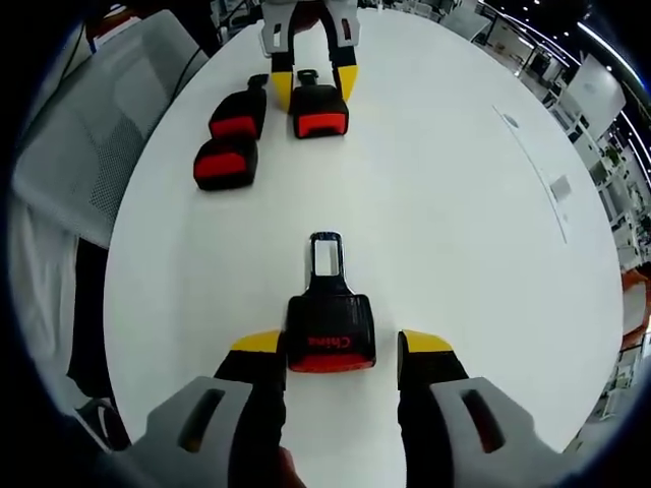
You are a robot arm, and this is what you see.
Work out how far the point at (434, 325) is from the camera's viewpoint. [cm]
around 13.8 centimeters
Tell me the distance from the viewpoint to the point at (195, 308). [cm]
around 12.8 centimeters
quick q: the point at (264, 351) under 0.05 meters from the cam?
no
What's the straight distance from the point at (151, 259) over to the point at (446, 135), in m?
around 0.345 meters
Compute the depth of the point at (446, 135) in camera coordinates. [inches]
around 8.7 inches
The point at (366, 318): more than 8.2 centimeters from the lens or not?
yes
